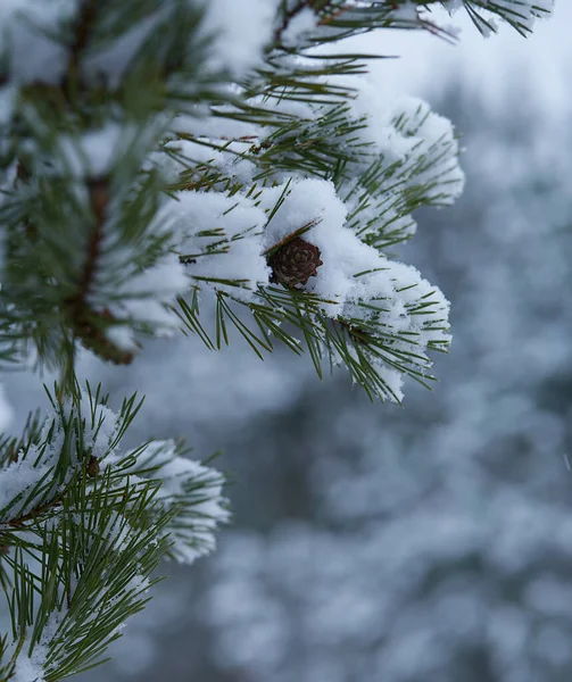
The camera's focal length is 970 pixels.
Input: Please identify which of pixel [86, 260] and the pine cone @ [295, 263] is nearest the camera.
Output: pixel [86, 260]
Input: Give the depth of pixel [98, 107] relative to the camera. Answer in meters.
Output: 0.385 m
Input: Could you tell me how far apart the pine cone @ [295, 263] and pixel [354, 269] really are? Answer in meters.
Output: 0.043 m
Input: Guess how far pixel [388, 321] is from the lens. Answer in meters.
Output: 0.573 m
